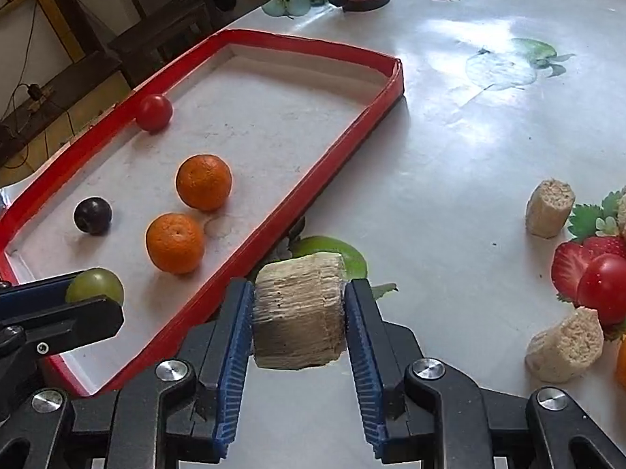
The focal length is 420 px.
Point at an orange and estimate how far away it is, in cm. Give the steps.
Pixel: (173, 237)
Edge pixels: (175, 213), (175, 273)
Apparent span = 273 − 213 = 60 px
Physical span ≈ 3.5 cm
Depth = focal length × physical span / apparent span = 420 × 3.5 / 60 = 24.5 cm
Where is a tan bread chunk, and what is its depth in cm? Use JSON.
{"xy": [551, 201], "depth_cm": 18.1}
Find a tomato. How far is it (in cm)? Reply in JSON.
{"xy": [608, 286], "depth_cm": 14.3}
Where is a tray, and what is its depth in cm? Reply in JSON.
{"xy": [286, 109], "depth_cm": 32.7}
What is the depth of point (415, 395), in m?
0.074
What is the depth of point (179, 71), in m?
0.382
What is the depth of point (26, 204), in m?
0.298
